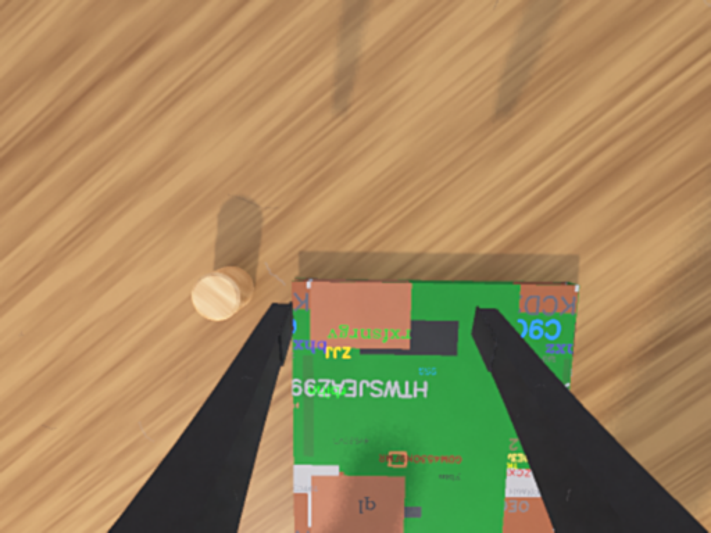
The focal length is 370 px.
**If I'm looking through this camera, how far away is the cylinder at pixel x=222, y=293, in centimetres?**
Roughly 17.3 cm from the viewpoint.

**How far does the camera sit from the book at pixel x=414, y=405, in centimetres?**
Approximately 19.6 cm.

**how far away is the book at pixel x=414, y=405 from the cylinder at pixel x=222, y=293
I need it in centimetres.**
~11.4 cm

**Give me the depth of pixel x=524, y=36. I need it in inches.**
It's 7.1 in away.

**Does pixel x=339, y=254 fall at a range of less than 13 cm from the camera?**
No

